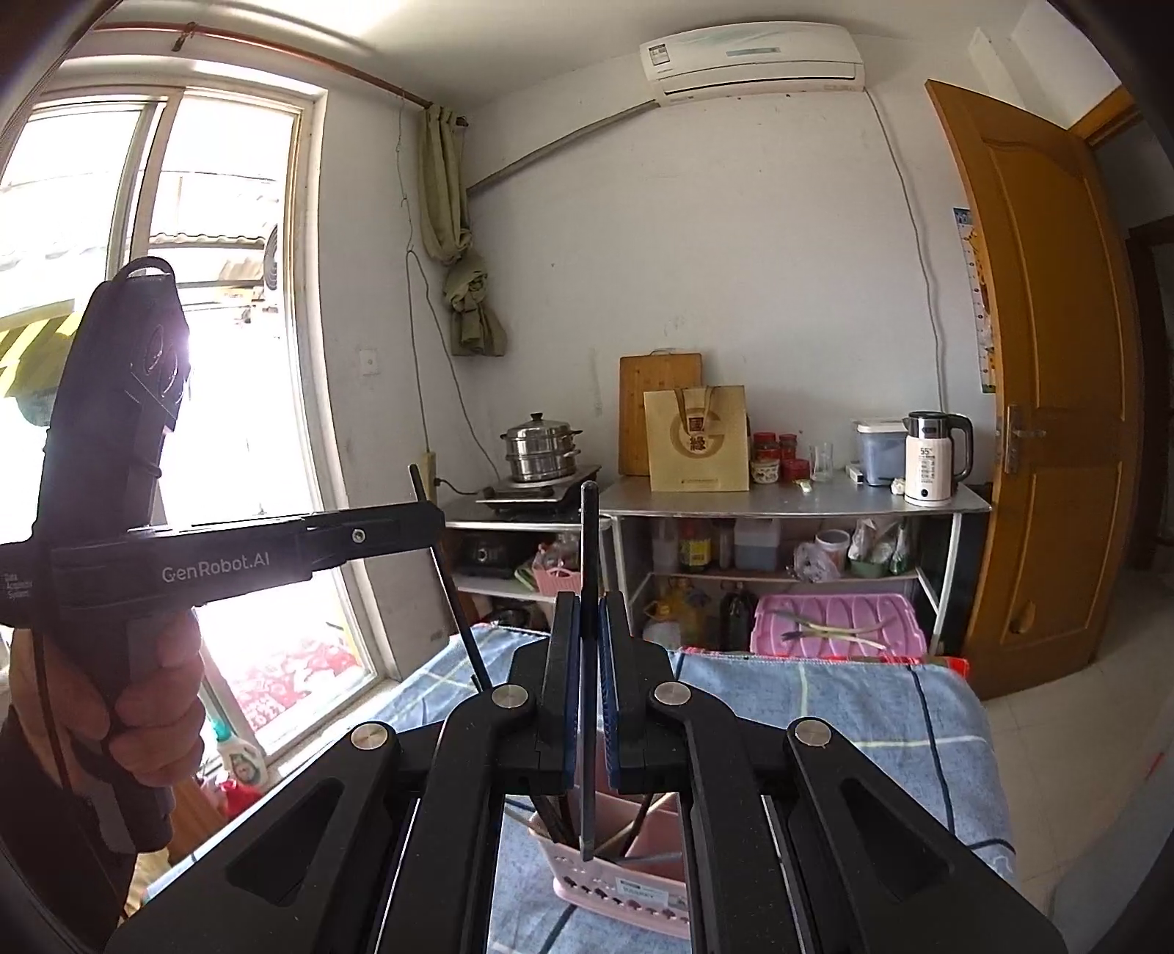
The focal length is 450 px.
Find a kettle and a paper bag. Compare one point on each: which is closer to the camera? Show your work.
Kettle: pixel (931, 478), depth ≈ 90.3 cm
Paper bag: pixel (698, 448), depth ≈ 132.9 cm
Compare the depths: 90.3 < 132.9
Closer to the camera: kettle
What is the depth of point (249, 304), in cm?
232.3
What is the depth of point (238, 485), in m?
2.907
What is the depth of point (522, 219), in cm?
161.3
